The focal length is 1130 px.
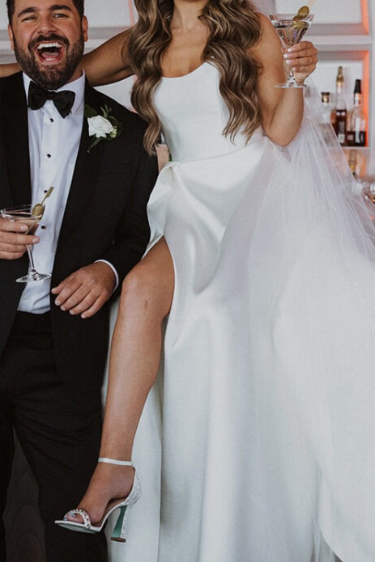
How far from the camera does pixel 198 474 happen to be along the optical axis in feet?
8.72

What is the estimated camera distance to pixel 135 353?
104 inches

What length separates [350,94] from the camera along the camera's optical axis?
6.34 m

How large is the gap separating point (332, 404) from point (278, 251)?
0.39 metres

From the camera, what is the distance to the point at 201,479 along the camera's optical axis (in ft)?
8.70

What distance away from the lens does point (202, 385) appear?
2638 millimetres

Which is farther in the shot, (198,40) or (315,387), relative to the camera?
(198,40)

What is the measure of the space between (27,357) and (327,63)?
4.13 m

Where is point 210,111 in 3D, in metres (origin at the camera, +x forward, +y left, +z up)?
(3.01, -0.06, 0.45)

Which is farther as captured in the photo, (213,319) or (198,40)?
(198,40)

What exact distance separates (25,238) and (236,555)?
0.86 m

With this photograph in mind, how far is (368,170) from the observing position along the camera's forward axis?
240 inches

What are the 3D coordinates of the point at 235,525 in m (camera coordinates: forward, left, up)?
(2.56, -0.11, -0.55)

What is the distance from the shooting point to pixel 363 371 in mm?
2557

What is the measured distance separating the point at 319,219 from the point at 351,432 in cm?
54

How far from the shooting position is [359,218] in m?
2.85

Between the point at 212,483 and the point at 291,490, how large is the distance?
0.63ft

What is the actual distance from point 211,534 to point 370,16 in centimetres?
405

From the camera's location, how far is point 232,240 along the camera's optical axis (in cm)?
277

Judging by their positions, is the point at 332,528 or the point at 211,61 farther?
the point at 211,61

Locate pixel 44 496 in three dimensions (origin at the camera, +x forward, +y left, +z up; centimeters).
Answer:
(279, 35, -54)
